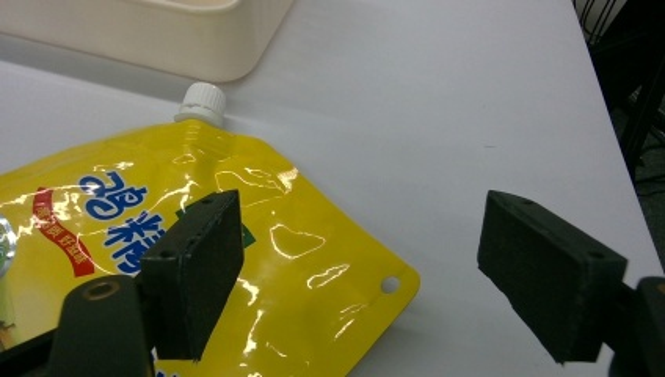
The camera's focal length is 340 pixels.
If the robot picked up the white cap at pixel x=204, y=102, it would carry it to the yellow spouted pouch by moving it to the left in the frame.
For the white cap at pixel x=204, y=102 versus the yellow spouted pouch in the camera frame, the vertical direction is up.
